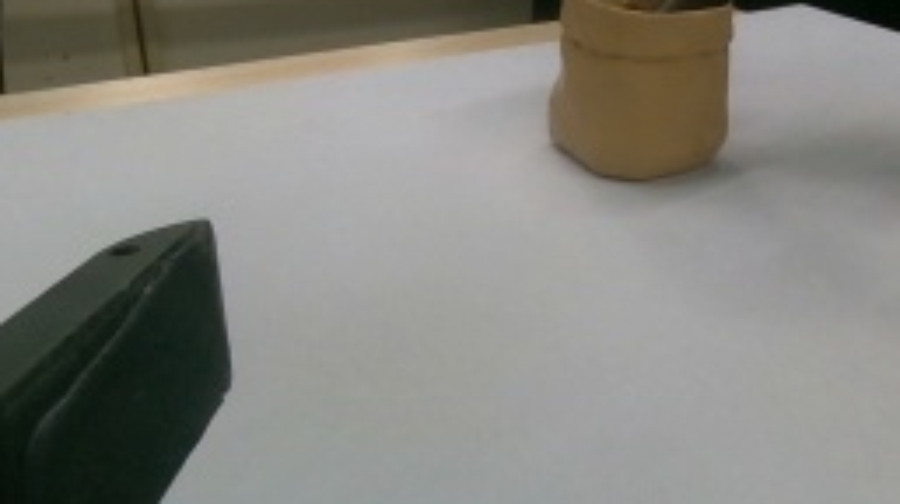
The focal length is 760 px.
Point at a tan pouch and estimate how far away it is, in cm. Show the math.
Location: (646, 64)
Edge pixels: (562, 76), (727, 82)
Apparent size = √((727 − 562)² + (82 − 76)²) = 165 px
Real size ≈ 7.4 cm
Depth = focal length × real size ÷ apparent size = 760 × 7.4 ÷ 165 = 34.1 cm
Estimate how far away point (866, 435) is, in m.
0.21
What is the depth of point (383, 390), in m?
0.22
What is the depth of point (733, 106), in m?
0.44
